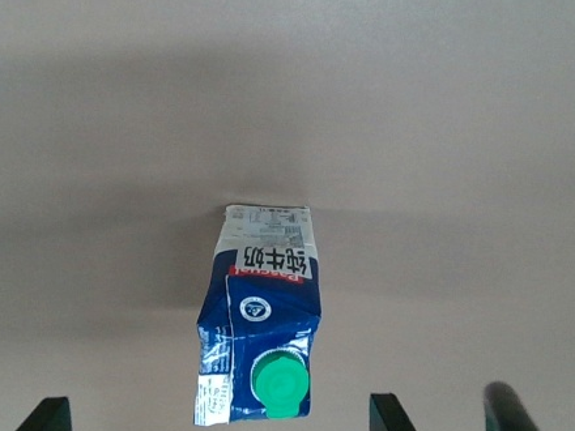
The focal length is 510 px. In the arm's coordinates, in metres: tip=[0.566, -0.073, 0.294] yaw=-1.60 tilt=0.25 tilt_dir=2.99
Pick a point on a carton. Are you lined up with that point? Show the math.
Carton: at (260, 314)
Going straight down, the gripper lands at: (248, 165)
Offset right in the picture ≈ 0.012 m
Offset up in the picture ≈ -0.038 m
Picture right, in the arm's axes = (cos(yaw), sin(yaw)) = (cos(-1.60), sin(-1.60)) = (-0.029, -1.000)
Picture up, in the arm's axes = (-sin(yaw), cos(yaw)) = (1.000, -0.029)
Move = offset right * picture right + offset up * picture up = 0.012 * (-0.029, -1.000) + (-0.038) * (1.000, -0.029) = (-0.038, -0.011) m
Goal = tip + move = (0.566, -0.073) + (-0.038, -0.011) = (0.528, -0.084) m
Distance to move = sqrt((-0.038)^2 + (-0.011)^2) = 0.040 m
Lined up (within 0.02 m)? 0.040 >= 0.02, so no
